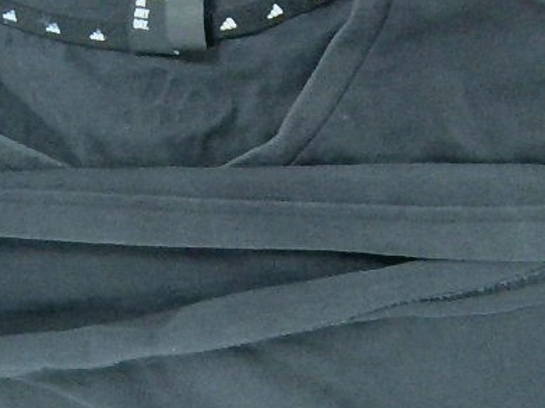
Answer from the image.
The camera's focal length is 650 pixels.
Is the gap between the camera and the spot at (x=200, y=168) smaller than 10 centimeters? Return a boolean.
False
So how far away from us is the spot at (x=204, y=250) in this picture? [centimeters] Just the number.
28.8
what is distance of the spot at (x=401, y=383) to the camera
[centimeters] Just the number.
28.9
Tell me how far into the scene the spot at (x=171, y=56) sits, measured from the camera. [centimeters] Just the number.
27.1
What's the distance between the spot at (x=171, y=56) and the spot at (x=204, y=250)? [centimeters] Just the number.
8.5
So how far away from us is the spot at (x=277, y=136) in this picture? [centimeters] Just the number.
27.3
